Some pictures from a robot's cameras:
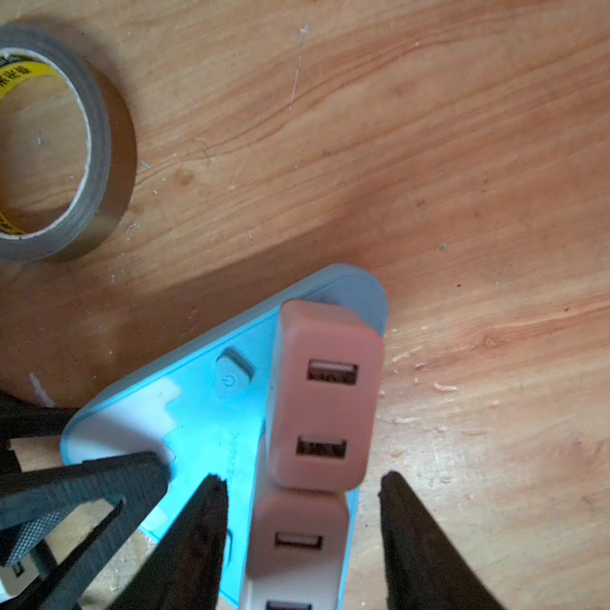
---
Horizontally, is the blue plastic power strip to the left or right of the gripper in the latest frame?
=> left
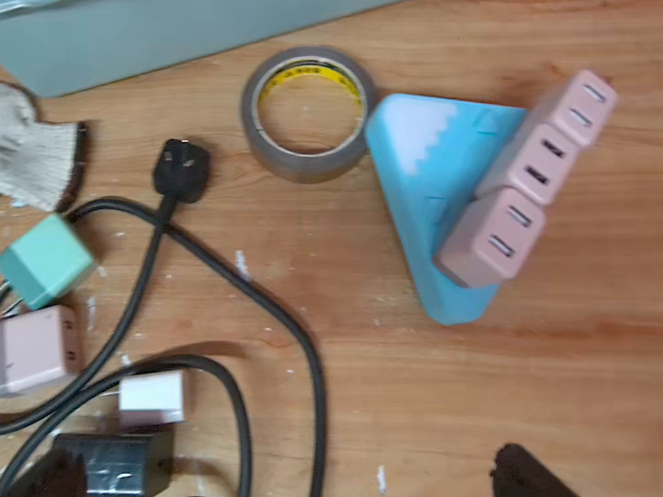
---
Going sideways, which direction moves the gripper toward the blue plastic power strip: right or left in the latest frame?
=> right
